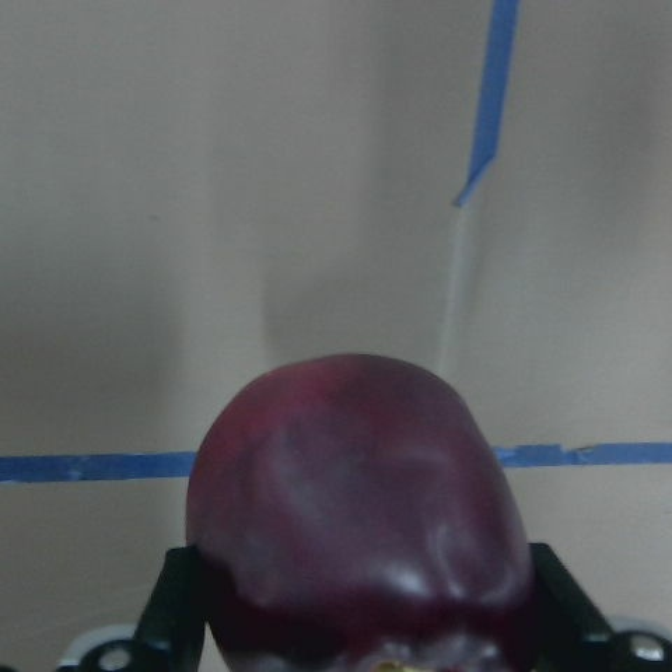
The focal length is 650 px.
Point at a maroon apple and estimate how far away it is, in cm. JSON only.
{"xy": [356, 531], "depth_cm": 13.8}
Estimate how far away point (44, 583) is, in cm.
23.8
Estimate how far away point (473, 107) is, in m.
0.23
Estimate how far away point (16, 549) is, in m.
0.23
